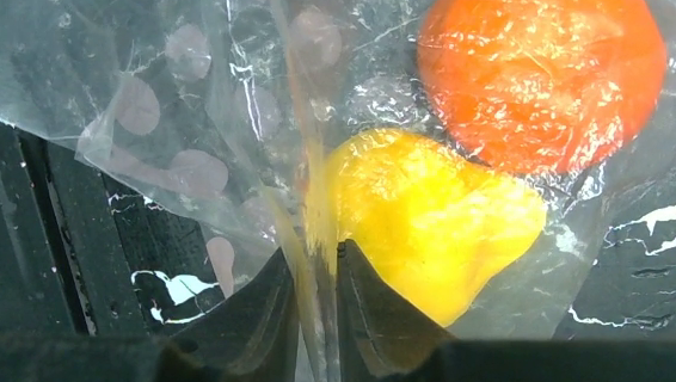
1. Of pixel (295, 276) and pixel (520, 60), which lies nearer to the camera?
A) pixel (295, 276)
B) pixel (520, 60)
A
2. Give me the depth of pixel (85, 118).
A) 39.4 cm
B) 24.1 cm
B
3. Judging from the image, how far is pixel (379, 36) from pixel (404, 60), in centimeters?
1.5 cm
